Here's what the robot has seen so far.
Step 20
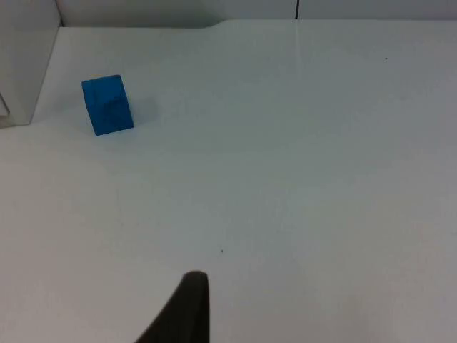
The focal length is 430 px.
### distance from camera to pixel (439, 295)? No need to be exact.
407 mm

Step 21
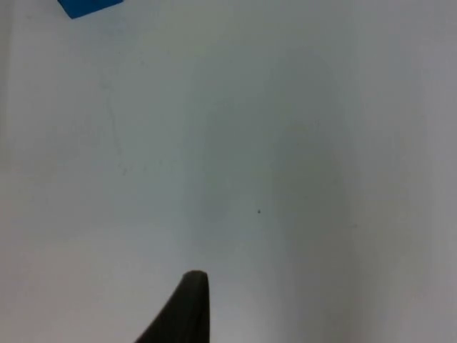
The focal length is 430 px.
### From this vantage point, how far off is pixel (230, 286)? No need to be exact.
328 mm

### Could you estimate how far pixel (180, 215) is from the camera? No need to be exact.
342 mm

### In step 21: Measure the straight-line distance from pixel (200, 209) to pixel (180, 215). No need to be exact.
16 mm

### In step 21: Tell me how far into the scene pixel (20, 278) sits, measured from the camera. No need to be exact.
342 mm

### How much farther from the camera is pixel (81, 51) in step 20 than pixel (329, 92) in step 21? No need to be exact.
322 mm

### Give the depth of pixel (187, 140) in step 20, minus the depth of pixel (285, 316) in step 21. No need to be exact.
225 mm

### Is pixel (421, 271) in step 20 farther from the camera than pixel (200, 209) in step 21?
yep

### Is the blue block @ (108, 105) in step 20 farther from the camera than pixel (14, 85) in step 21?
yep

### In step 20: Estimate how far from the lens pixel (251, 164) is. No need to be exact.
517 mm

